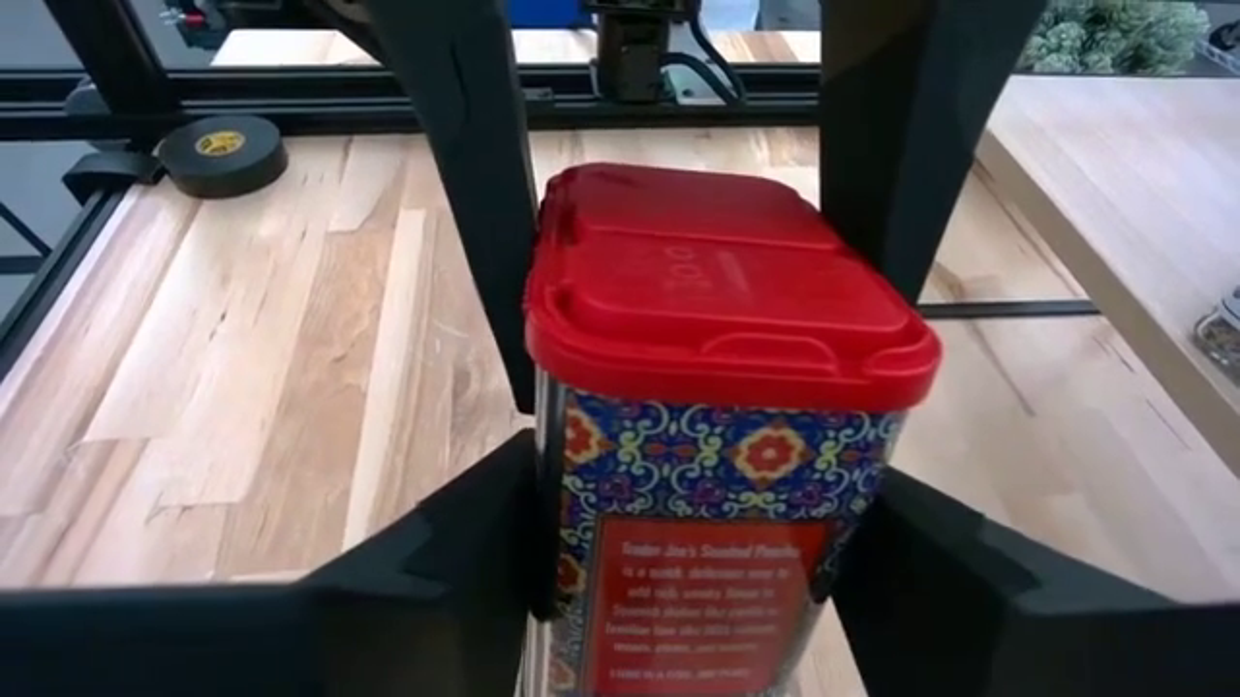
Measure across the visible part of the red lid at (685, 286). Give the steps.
Actual size ≈ 4.4 cm
Endpoints: (531, 273), (907, 307)
Size in the image = √((907 - 531)² + (307 - 273)²) = 378 px
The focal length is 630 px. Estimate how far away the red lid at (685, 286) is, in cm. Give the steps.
Distance = focal length × actual size / size in the image = 630 × 4.4 / 378 = 7.3 cm
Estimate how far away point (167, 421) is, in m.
0.312
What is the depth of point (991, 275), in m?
0.416
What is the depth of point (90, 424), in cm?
30.8
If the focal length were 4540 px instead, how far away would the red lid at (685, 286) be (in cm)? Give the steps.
Distance = focal length × actual size / size in the image = 4540 × 4.4 / 378 = 52.8 cm
